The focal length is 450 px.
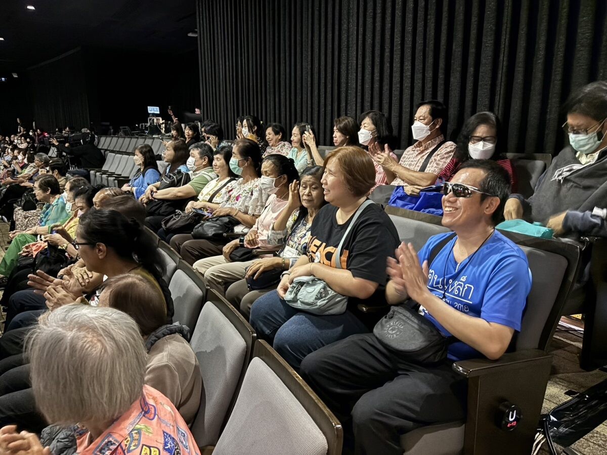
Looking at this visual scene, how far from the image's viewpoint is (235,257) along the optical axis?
2.96 m

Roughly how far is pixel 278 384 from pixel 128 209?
1.74 meters

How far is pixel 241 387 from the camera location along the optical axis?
4.25 feet

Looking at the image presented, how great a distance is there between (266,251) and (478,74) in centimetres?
205

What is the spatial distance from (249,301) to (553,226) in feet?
4.97

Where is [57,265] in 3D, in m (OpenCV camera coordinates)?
(-1.67, 0.26, 3.05)

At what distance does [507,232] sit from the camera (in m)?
1.69

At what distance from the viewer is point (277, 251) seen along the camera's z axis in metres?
2.87

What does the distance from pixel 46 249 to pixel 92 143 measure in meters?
7.21

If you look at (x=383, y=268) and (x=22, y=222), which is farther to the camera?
(x=22, y=222)

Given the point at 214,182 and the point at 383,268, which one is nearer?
the point at 383,268

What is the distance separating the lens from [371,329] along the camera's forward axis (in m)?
1.92

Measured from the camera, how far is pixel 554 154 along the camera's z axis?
2840 millimetres

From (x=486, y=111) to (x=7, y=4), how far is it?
10065mm

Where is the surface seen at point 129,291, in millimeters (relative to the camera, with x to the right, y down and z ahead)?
(-522, 192, 1347)

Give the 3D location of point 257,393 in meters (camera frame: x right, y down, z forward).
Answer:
(-0.12, 0.42, 1.13)

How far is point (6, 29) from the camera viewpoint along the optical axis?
37.0ft

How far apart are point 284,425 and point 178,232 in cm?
307

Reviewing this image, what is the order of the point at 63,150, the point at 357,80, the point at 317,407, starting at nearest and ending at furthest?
the point at 317,407 < the point at 357,80 < the point at 63,150

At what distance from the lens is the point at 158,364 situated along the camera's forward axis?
4.12ft

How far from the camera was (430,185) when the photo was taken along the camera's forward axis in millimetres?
2650

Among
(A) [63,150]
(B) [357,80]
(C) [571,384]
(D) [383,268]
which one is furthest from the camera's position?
(A) [63,150]
